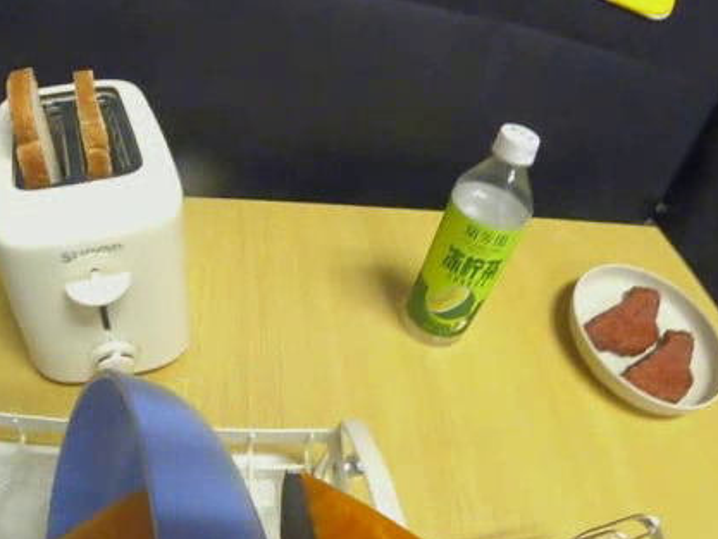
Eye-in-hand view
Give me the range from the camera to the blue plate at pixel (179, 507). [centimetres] The estimated depth of the blue plate at pixel (179, 507) from the camera is 10.2 cm.
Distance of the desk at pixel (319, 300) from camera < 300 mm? Nope.
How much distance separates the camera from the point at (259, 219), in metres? Relative to the camera, the point at (259, 219) sits at a depth of 0.556 m.
